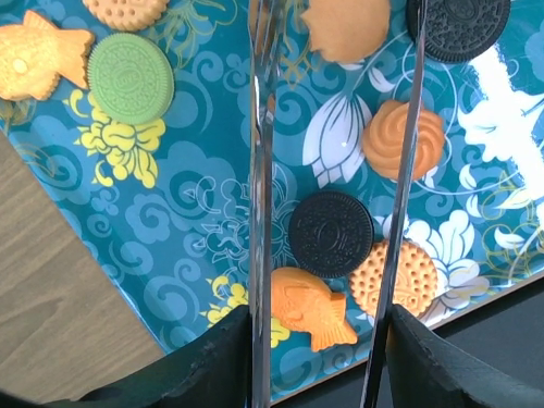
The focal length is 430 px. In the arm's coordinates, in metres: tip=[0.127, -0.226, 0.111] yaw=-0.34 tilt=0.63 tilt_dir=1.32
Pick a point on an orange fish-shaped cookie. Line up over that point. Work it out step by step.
Orange fish-shaped cookie: pixel (310, 308)
Spot straight below the gripper: (330, 261)
Gap right in the picture ≈ -0.011 m
Gap up in the picture ≈ -0.028 m
Picture right, in the arm's axes = (cos(yaw), sin(yaw)) = (cos(-0.34), sin(-0.34)) = (0.943, -0.333)
Picture up, in the arm's axes = (-sin(yaw), cos(yaw)) = (0.333, 0.943)
Move = gap right × picture right + gap up × picture up = -0.011 × (0.943, -0.333) + (-0.028) × (0.333, 0.943) = (-0.020, -0.023) m
Target = tip + move = (0.127, -0.226) + (-0.020, -0.023) = (0.107, -0.249) m
Distance to move = √((-0.020)² + (-0.023)²) = 0.030 m
Lined up before the move (within 0.02 m)? 0.030 ≥ 0.02, so no
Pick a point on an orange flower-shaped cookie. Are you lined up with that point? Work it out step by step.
Orange flower-shaped cookie: pixel (384, 139)
Spot straight below the gripper: (330, 261)
Gap right in the picture ≈ 0.027 m
Gap up in the picture ≈ 0.062 m
Picture right, in the arm's axes = (cos(yaw), sin(yaw)) = (cos(-0.34), sin(-0.34)) = (0.943, -0.333)
Picture up, in the arm's axes = (-sin(yaw), cos(yaw)) = (0.333, 0.943)
Move = gap right × picture right + gap up × picture up = 0.027 × (0.943, -0.333) + 0.062 × (0.333, 0.943) = (0.046, 0.049) m
Target = tip + move = (0.127, -0.226) + (0.046, 0.049) = (0.173, -0.177) m
Distance to move = √(0.046² + 0.049²) = 0.067 m
Lined up (within 0.02 m)? 0.067 ≥ 0.02, so no
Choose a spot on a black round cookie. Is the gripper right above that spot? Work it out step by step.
Black round cookie: pixel (331, 233)
Spot straight below the gripper: (330, 261)
Gap right in the picture ≈ 0.000 m
Gap up in the picture ≈ 0.015 m
Picture right, in the arm's axes = (cos(yaw), sin(yaw)) = (cos(-0.34), sin(-0.34)) = (0.943, -0.333)
Picture up, in the arm's axes = (-sin(yaw), cos(yaw)) = (0.333, 0.943)
Move = gap right × picture right + gap up × picture up = 0.000 × (0.943, -0.333) + 0.015 × (0.333, 0.943) = (0.005, 0.014) m
Target = tip + move = (0.127, -0.226) + (0.005, 0.014) = (0.132, -0.212) m
Distance to move = √(0.005² + 0.014²) = 0.015 m
Lined up (within 0.02 m)? 0.015 < 0.02, so yes
